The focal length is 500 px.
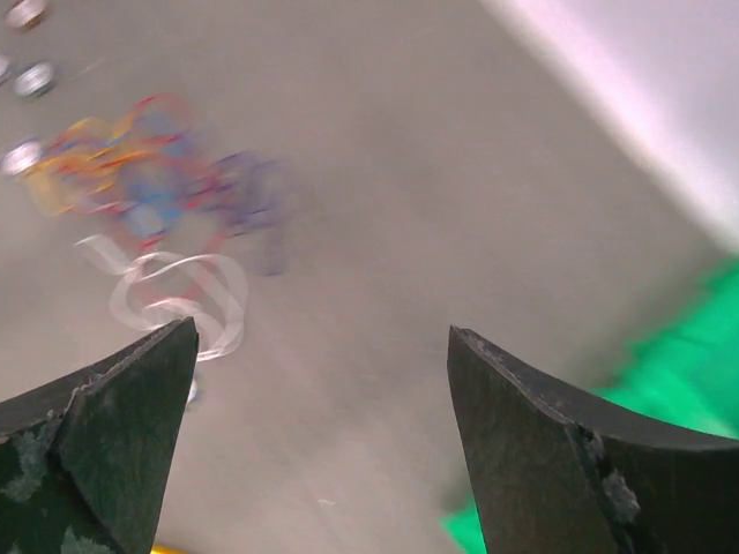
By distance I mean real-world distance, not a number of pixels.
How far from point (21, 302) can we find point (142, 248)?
0.409 ft

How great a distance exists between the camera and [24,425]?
6.9 centimetres

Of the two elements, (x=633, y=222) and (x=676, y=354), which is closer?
(x=676, y=354)

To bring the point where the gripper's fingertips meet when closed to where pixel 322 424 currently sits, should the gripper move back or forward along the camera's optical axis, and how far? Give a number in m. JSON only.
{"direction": "forward", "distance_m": 0.273}

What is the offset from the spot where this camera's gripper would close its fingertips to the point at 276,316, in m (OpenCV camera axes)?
(-0.068, 0.018, 0.291)

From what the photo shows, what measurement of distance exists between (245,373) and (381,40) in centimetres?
34.7

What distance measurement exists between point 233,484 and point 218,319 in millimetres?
141

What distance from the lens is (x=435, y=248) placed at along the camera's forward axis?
1.491 feet

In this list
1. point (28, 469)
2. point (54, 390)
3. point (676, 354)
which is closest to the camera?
point (28, 469)

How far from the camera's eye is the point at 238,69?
1.606 ft

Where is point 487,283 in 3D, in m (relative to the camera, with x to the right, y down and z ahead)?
(0.103, 0.006, 0.449)

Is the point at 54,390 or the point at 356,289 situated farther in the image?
the point at 356,289

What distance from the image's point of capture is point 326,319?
440 millimetres

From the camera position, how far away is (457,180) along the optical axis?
46.8 centimetres

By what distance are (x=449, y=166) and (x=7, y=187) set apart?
0.430m

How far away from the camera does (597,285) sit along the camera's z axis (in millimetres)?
450

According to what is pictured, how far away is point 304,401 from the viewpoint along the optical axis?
426mm

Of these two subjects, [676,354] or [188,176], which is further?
[188,176]

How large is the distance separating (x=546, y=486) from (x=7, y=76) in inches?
24.39

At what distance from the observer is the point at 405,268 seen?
451 millimetres

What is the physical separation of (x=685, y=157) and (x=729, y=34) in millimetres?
112

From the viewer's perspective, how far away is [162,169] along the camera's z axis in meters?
0.467

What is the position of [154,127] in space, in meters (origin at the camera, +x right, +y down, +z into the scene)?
(-0.212, -0.147, 0.476)

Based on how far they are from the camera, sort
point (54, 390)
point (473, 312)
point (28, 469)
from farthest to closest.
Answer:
point (473, 312) > point (54, 390) > point (28, 469)

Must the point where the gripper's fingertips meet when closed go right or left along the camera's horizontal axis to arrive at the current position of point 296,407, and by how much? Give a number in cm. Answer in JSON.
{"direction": "left", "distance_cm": 4.8}

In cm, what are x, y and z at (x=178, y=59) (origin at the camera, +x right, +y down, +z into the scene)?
(-19.4, -22.1, 49.1)

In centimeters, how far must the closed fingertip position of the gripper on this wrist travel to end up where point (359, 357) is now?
29.0
